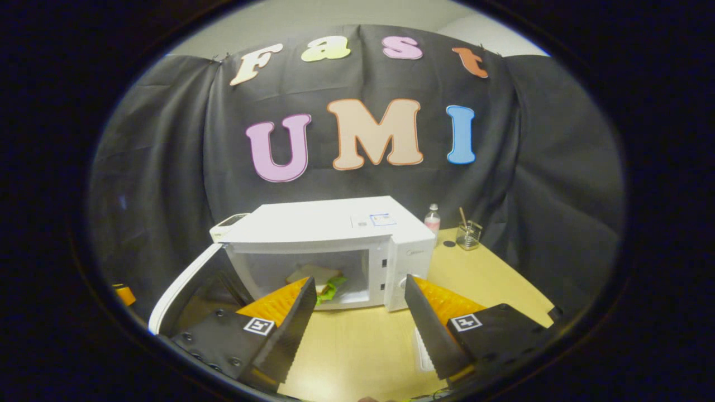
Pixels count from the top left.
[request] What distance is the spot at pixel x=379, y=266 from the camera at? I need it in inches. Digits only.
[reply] 13.0
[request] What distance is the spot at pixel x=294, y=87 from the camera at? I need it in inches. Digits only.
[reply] 21.3
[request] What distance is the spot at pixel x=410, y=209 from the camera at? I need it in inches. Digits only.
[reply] 29.2
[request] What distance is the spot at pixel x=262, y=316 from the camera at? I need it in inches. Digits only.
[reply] 2.9
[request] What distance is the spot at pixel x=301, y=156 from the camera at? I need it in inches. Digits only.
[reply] 25.5
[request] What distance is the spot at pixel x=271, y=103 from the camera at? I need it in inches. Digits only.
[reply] 22.0
